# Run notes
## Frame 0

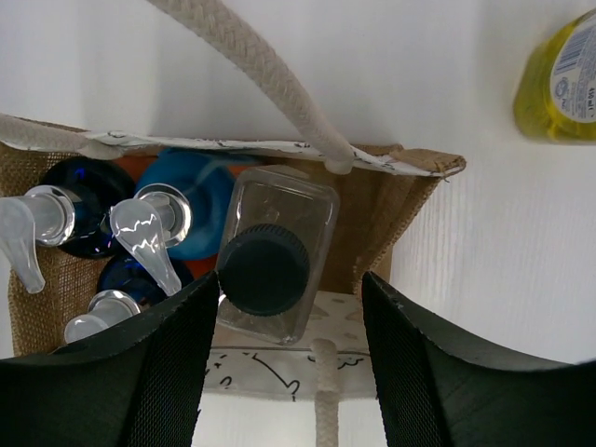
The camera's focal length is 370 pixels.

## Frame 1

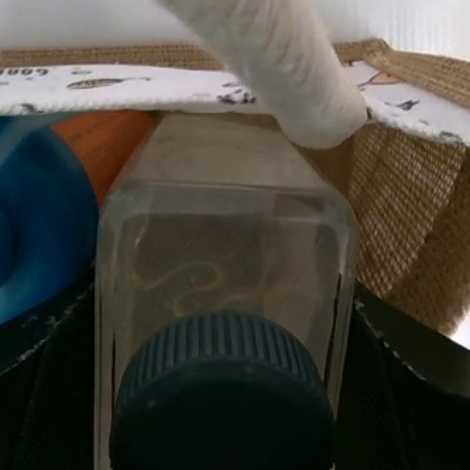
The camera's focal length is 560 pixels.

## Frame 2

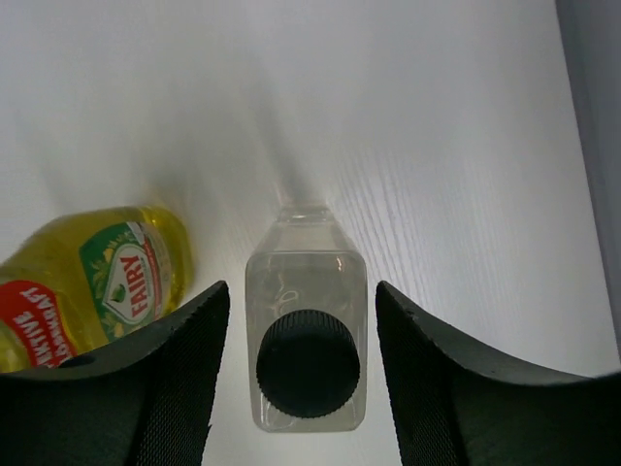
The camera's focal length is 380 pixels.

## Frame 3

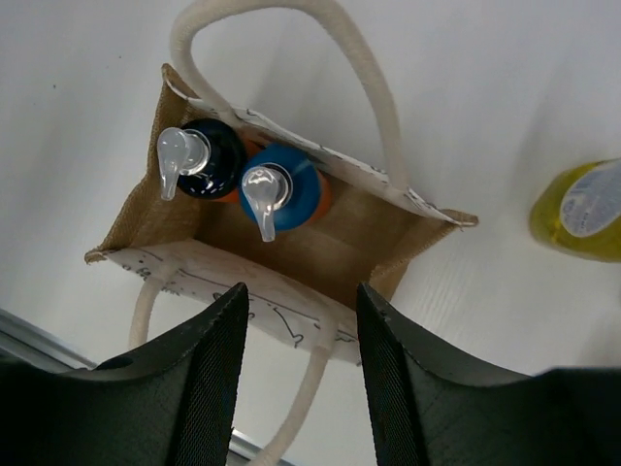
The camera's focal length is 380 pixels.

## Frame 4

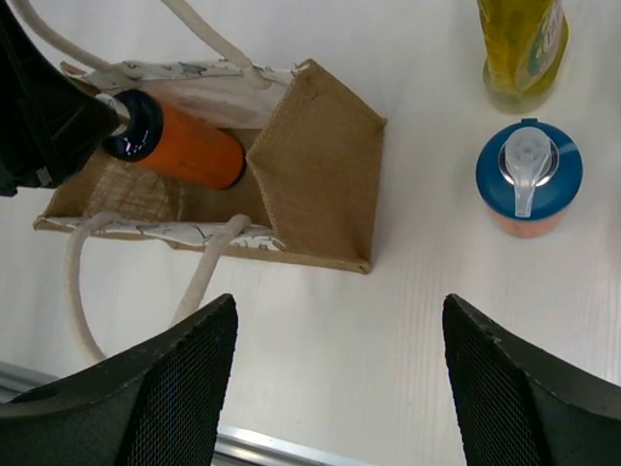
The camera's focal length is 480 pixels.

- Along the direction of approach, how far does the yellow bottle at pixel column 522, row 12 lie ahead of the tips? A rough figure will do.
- 18 cm
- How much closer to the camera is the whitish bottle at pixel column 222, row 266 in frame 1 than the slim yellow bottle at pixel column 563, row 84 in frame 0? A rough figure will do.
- 13 cm
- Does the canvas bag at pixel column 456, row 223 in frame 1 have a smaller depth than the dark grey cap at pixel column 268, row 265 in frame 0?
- Yes
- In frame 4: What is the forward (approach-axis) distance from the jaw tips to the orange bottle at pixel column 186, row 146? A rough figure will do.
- 23 cm
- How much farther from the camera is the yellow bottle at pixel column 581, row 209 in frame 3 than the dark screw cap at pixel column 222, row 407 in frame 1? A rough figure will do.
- 21 cm
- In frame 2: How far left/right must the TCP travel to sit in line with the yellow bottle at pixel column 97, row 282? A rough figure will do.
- Left: 10 cm
